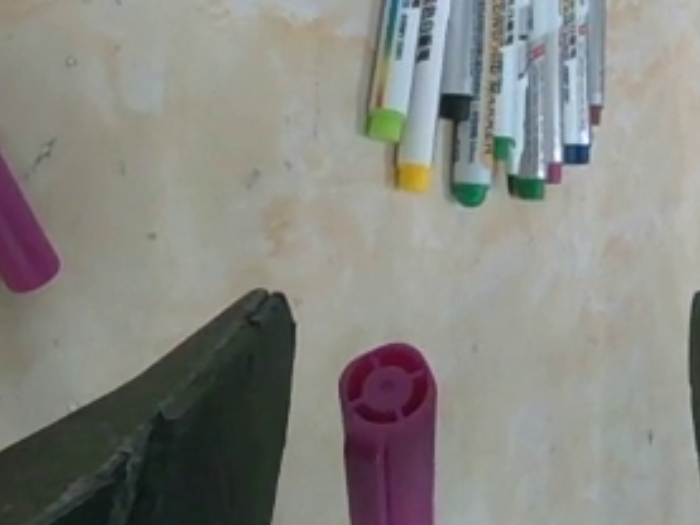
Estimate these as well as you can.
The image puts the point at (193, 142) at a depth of 26.1 cm.
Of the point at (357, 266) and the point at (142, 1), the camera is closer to the point at (142, 1).
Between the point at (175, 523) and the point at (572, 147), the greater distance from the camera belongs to the point at (572, 147).
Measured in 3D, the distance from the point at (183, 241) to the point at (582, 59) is 19.3 cm.
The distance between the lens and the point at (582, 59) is 39.2 cm.
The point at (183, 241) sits 26.2 cm from the camera.
